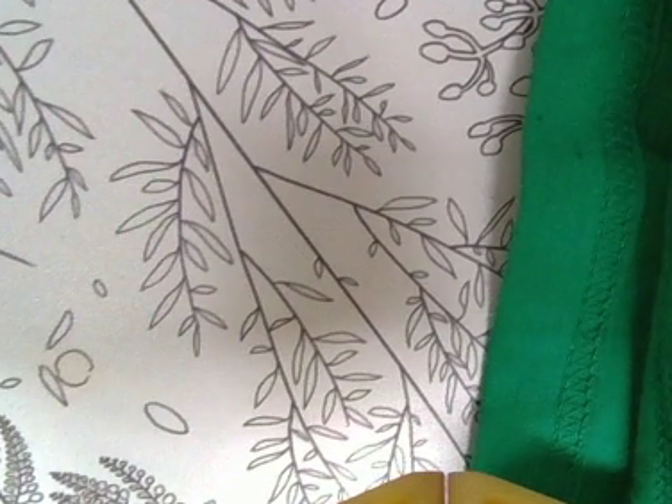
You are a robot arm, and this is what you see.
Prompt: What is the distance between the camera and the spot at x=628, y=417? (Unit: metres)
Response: roughly 0.112 m

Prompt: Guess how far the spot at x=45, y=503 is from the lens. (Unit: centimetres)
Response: roughly 12.2 cm

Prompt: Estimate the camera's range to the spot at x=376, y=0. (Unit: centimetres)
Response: roughly 10.7 cm

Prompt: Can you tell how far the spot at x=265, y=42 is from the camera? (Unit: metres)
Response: roughly 0.108 m

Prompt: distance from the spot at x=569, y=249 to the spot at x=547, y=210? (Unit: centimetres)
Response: roughly 0.7 cm

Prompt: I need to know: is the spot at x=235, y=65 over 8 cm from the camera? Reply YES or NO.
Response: YES

